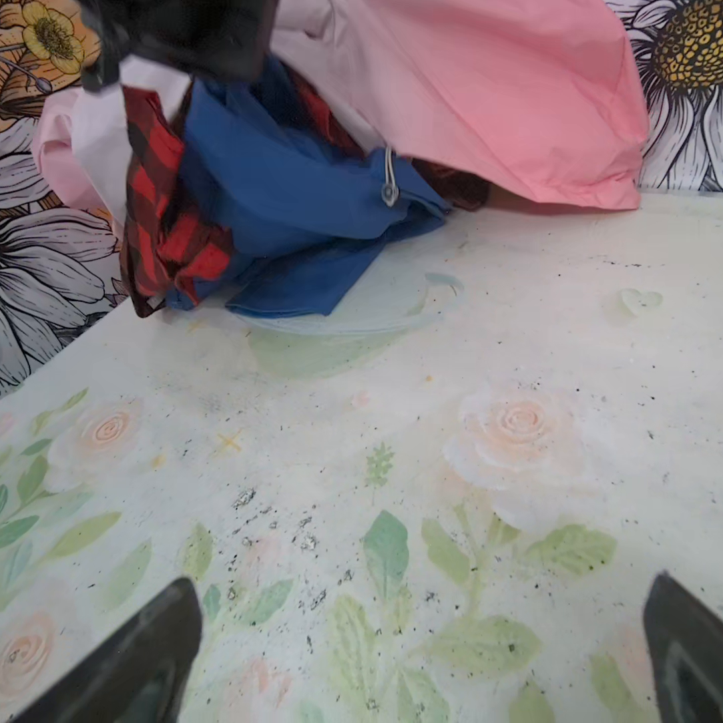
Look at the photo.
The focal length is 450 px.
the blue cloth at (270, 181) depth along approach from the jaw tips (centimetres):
36
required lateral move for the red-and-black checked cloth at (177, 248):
left
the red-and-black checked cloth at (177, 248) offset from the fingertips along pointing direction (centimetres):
35
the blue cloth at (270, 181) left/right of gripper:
left
